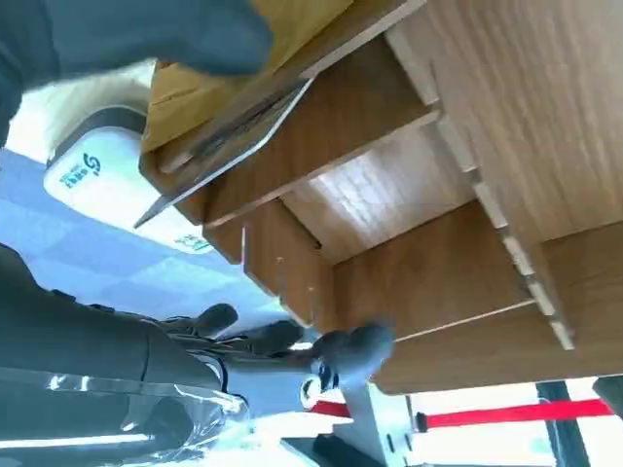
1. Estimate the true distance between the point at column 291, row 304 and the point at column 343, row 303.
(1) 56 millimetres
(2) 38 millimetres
2
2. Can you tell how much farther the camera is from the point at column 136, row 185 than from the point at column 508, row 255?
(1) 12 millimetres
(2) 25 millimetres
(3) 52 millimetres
3
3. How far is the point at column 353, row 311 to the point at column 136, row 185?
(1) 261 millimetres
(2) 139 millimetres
2
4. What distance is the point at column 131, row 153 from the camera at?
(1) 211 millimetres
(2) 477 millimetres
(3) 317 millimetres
1
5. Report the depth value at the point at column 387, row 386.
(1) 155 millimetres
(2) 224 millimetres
2
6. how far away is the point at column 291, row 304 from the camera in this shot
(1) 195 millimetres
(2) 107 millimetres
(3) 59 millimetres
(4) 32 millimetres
1
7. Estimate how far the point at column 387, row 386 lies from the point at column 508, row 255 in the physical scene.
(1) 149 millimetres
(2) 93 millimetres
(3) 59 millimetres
2
